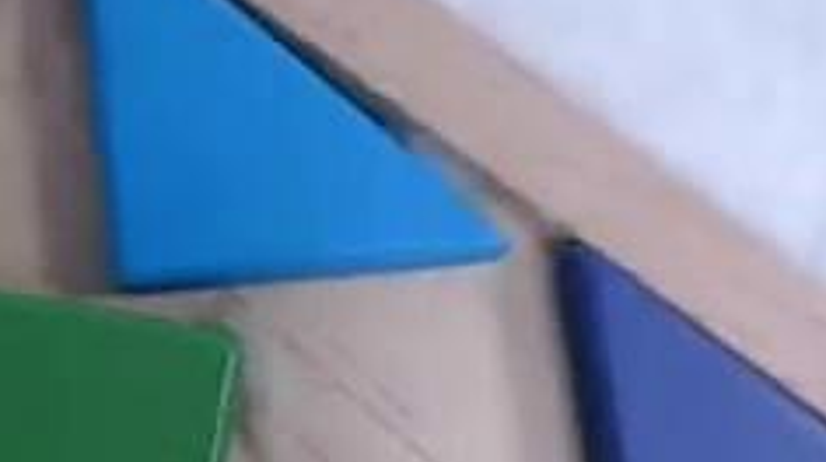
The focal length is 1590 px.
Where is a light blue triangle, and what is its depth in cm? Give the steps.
Position in the image: (246, 176)
Opposite edges: (116, 280), (299, 59)
Apparent size = sqrt((299 - 116)^2 + (280 - 59)^2) = 287 px
Actual size: about 2.5 cm
Depth = focal length * actual size / apparent size = 1590 * 2.5 / 287 = 13.9 cm
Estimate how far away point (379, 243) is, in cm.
14.2
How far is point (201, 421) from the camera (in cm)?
13.7
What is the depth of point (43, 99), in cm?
14.4
